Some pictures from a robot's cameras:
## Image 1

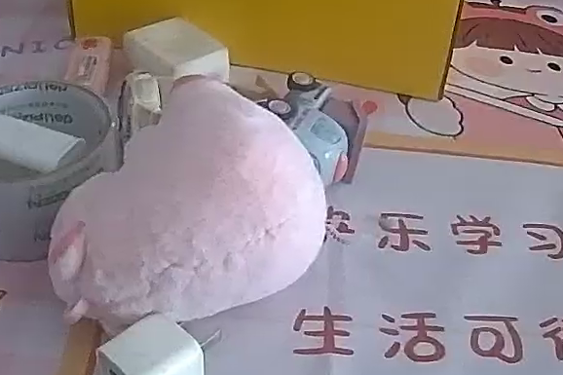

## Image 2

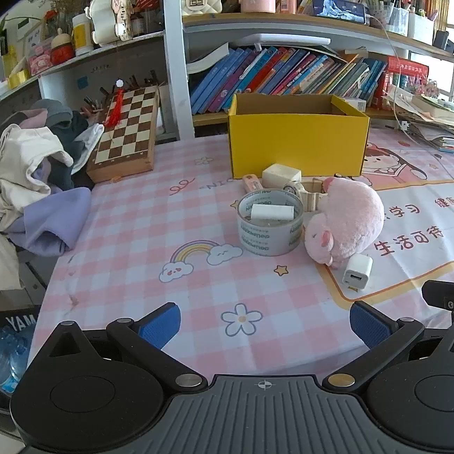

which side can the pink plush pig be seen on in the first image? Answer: left
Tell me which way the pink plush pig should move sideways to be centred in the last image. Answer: left
